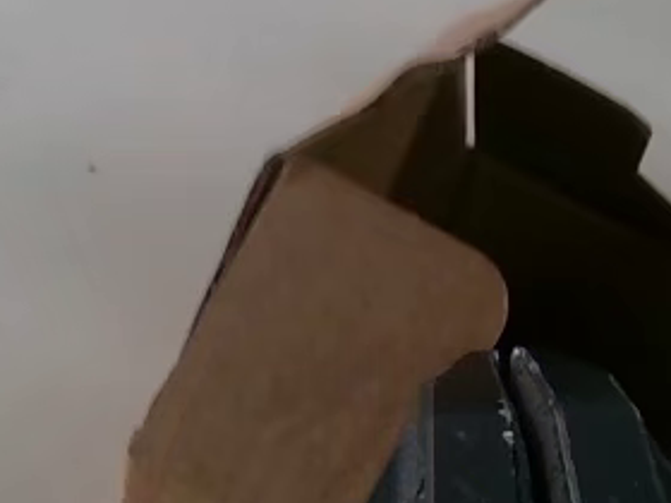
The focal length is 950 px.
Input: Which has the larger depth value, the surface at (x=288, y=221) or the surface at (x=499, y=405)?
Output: the surface at (x=288, y=221)
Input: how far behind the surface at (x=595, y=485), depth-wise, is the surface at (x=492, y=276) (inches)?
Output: approx. 1.5 inches
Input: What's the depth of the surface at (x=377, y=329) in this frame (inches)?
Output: approx. 4.3 inches
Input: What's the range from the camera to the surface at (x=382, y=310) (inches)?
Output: approx. 4.3 inches
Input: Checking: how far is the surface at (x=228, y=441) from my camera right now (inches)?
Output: approx. 4.4 inches
